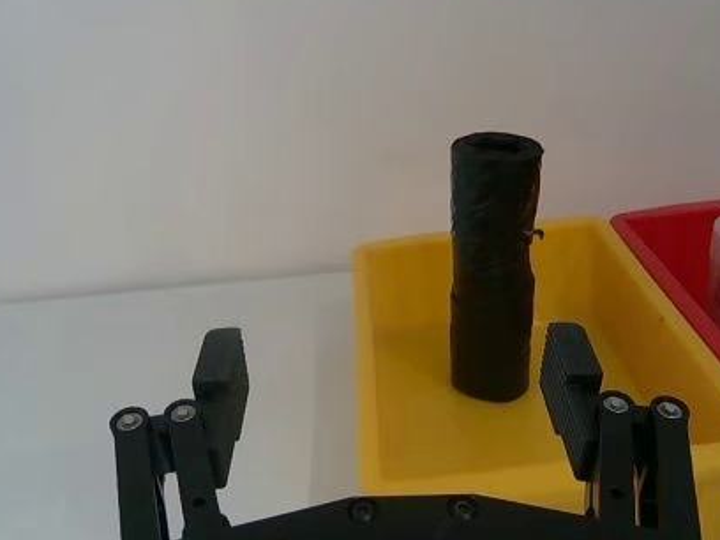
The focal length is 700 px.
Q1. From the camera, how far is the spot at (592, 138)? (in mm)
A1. roughly 539 millimeters

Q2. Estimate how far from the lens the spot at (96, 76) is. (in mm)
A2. roughly 496 millimeters

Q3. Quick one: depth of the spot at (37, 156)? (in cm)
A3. roughly 51.7 centimeters

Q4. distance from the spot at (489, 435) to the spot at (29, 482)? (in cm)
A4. roughly 27.2 centimeters

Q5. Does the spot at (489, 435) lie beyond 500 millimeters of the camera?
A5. no

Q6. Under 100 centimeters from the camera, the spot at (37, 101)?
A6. yes

